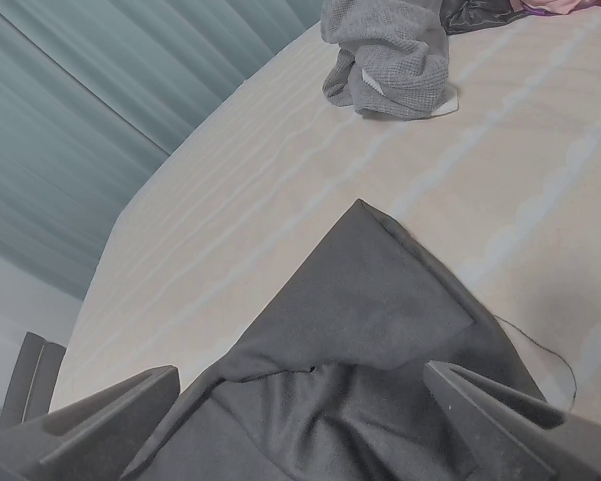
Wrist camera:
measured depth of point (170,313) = 32.7 cm
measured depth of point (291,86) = 52.6 cm
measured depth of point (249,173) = 39.9 cm
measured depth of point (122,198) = 146.3 cm
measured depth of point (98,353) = 44.1 cm
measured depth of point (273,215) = 29.5 cm
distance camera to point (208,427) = 18.7 cm
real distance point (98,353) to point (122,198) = 132.7 cm
